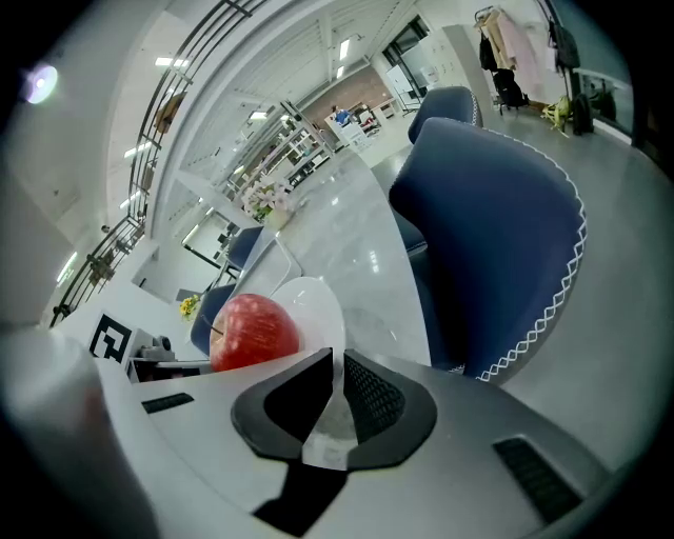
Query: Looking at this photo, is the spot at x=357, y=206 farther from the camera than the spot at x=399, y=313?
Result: Yes
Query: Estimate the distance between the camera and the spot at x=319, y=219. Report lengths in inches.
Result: Around 16.2 inches
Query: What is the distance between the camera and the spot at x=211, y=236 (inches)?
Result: Around 186.6 inches
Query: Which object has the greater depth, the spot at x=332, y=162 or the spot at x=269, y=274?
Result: The spot at x=332, y=162
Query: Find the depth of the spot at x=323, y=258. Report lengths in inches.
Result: Around 11.7 inches
